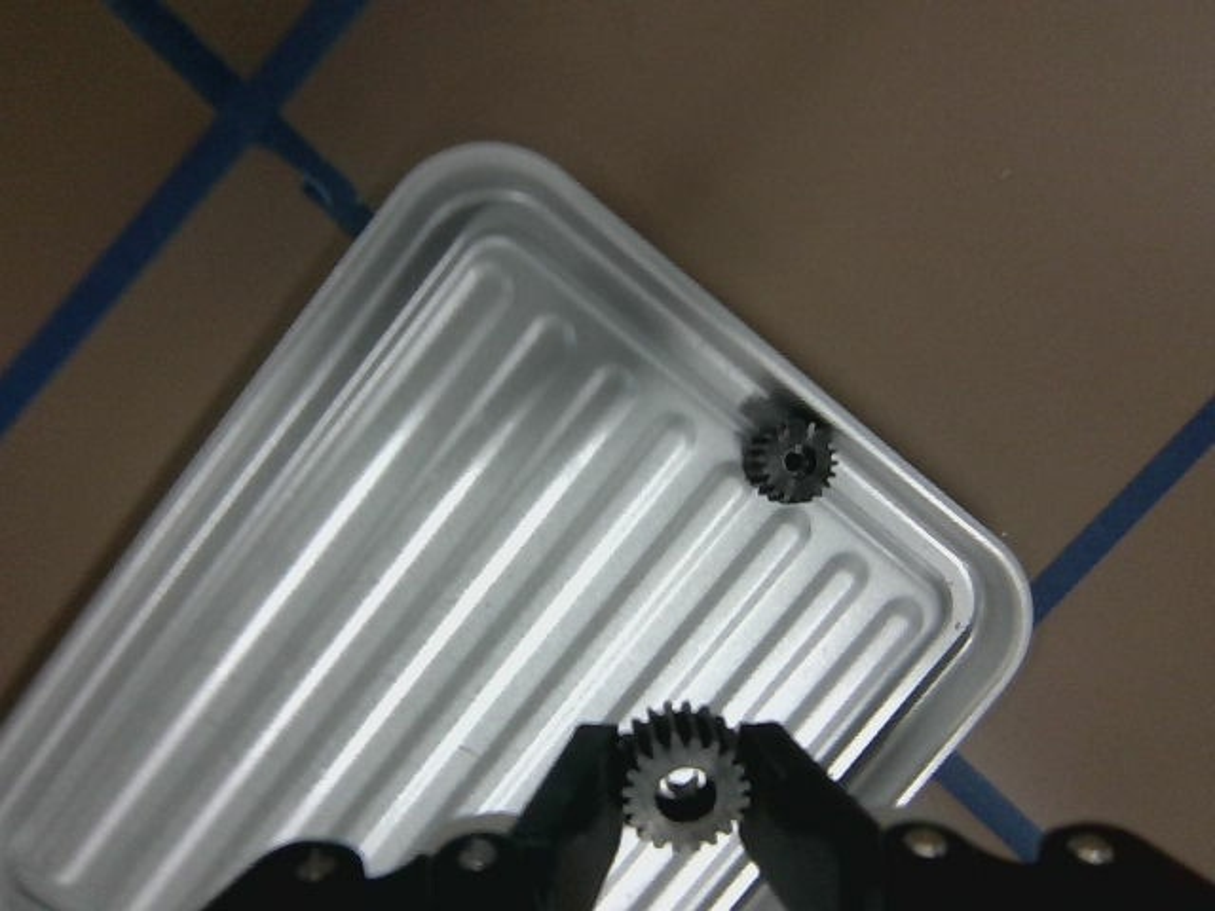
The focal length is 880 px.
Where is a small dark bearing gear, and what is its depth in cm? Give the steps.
Location: (790, 460)
Edges: (745, 459), (834, 459)
Apparent size = 834 - 745 = 89 px
Actual size: about 2.2 cm
Distance from the camera = focal length * actual size / apparent size = 880 * 2.2 / 89 = 21.8 cm
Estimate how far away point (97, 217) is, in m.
0.22
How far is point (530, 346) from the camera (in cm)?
22.5
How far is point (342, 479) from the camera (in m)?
0.23
